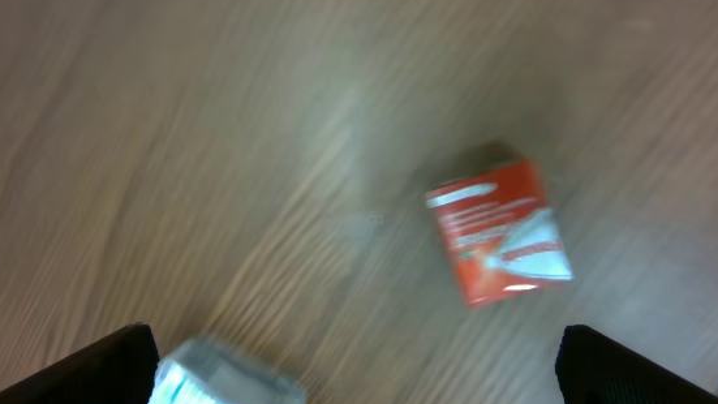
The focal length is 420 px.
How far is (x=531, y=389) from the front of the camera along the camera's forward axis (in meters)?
0.33

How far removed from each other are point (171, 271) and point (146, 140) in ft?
0.37

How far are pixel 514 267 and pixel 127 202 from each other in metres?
0.31

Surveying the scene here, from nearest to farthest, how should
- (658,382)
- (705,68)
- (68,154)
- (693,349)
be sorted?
(658,382), (705,68), (693,349), (68,154)

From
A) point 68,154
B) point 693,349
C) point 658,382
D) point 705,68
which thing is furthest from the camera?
point 68,154

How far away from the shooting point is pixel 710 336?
12.13 inches

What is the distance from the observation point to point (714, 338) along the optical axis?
0.31 metres

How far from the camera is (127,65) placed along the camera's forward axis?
33.2 cm

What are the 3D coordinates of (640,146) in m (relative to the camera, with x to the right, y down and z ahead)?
(0.195, -0.038, 0.294)

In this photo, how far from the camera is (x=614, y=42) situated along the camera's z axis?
0.938ft

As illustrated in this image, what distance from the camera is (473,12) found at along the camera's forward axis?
0.29 m

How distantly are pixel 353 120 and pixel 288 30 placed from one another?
0.08 m

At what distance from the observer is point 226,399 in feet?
1.10

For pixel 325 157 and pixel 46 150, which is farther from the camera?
pixel 46 150

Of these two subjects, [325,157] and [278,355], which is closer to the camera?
[325,157]

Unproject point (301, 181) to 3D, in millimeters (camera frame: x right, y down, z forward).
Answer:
(-45, -16, 329)

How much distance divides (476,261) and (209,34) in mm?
259

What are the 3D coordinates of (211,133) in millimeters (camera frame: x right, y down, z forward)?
(-117, -54, 332)

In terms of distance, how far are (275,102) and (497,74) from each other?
6.45 inches

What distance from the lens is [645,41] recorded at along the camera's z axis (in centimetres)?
28.3

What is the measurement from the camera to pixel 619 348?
7.9 cm

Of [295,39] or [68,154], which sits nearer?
[295,39]

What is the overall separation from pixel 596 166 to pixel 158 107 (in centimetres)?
33.4
